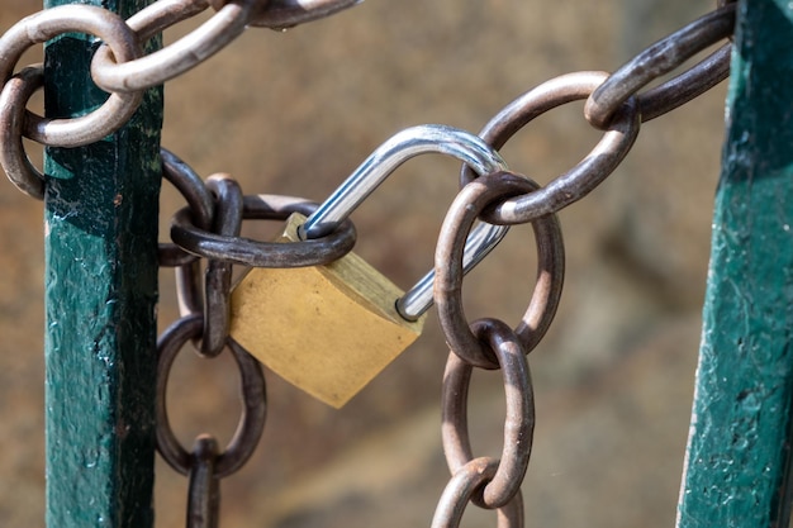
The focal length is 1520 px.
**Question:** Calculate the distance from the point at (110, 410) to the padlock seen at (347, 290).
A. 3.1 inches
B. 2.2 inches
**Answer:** B.

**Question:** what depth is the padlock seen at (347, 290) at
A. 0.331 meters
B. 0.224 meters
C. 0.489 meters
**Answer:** A.

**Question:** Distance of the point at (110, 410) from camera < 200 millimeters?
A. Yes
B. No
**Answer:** B.

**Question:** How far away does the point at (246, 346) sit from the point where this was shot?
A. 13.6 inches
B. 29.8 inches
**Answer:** A.

